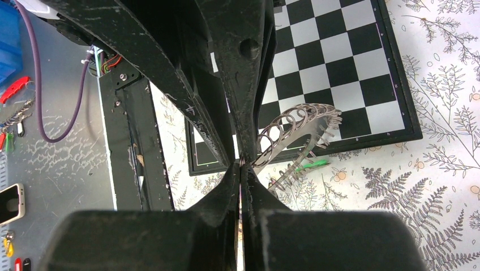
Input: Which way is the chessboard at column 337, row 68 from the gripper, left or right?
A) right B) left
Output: A
